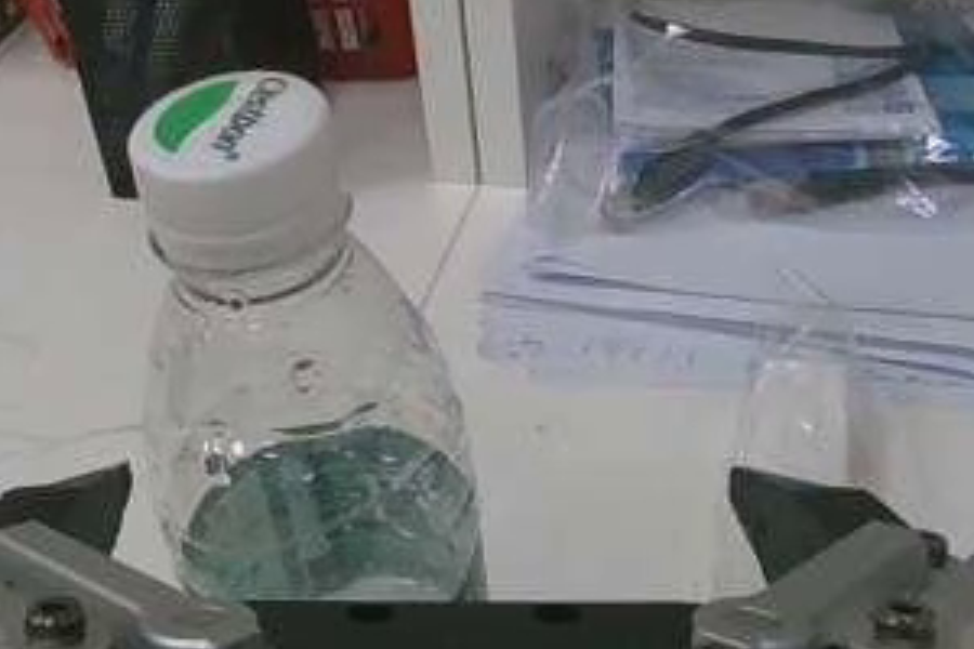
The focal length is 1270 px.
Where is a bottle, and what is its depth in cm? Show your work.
Position in the image: (306, 384)
Opposite edges: (150, 345), (429, 331)
Apparent size = √((429 - 150)² + (345 - 331)²) = 279 px
Actual size ≈ 4.8 cm
Distance from the camera = focal length · actual size / apparent size = 1270 · 4.8 / 279 = 21.8 cm
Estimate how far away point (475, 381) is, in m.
0.406
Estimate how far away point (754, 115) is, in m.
0.447
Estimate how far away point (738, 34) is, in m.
0.469
